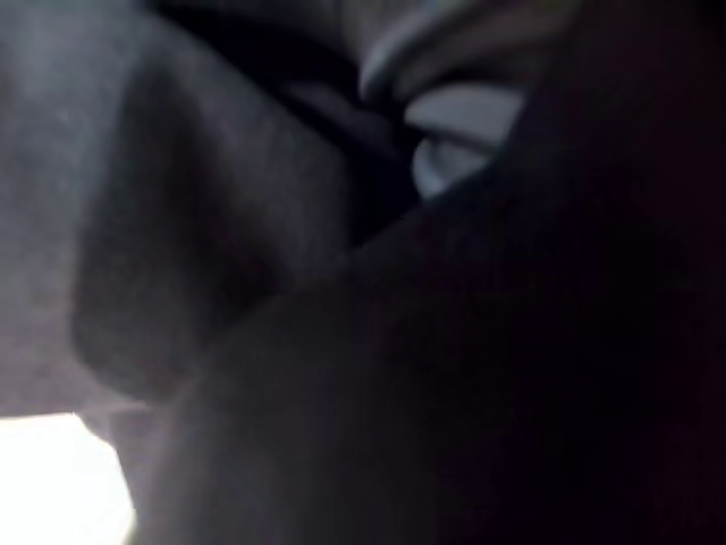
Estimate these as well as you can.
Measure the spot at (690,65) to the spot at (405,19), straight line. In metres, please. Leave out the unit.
0.046
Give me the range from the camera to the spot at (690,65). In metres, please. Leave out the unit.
0.043
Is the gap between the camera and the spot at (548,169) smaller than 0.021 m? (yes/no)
no
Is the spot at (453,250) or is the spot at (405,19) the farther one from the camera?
spot at (405,19)
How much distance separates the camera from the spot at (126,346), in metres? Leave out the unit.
0.061
